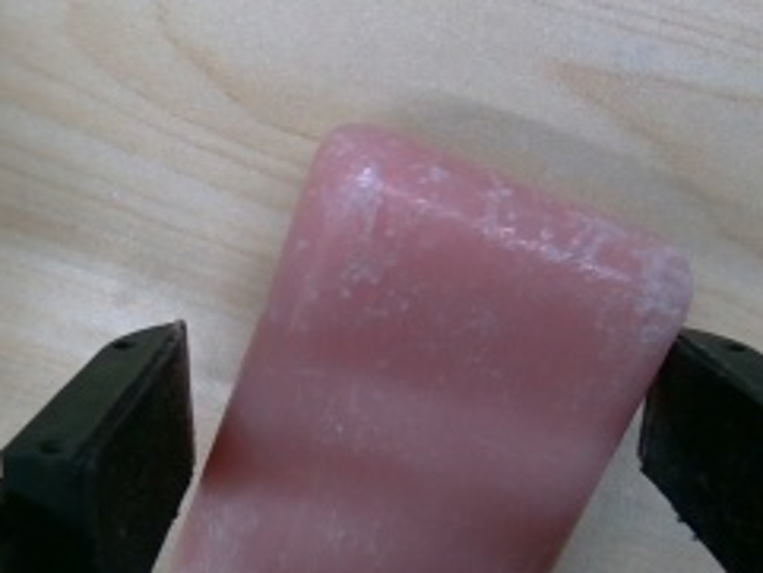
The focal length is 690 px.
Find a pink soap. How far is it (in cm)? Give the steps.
Pixel: (473, 321)
Edge pixels: (249, 357), (590, 487)
Span in the image = sqrt((590 - 249)^2 + (487 - 357)^2) = 365 px
True span ≈ 4.3 cm
Depth = focal length * true span / span in the image = 690 * 4.3 / 365 = 8.1 cm
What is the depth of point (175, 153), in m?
0.12
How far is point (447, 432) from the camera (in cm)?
7.9
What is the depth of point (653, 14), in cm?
10.5
